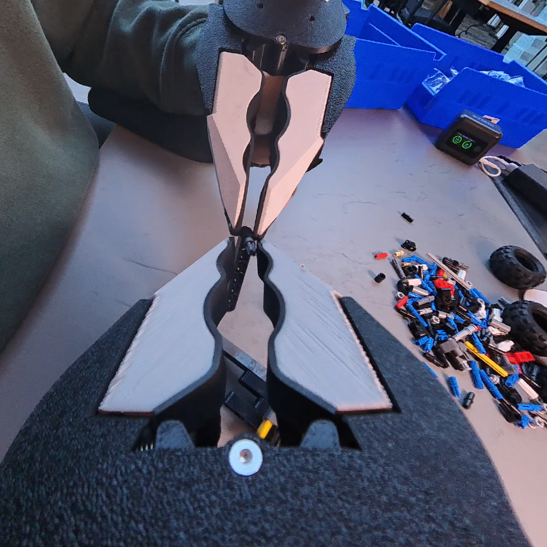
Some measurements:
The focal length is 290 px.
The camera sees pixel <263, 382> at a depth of 0.184 meters.
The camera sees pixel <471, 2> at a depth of 2.682 meters.
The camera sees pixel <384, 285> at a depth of 0.299 meters.
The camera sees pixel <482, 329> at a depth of 0.304 meters.
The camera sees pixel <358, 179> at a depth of 0.400 meters.
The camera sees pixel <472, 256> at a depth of 0.381 meters.
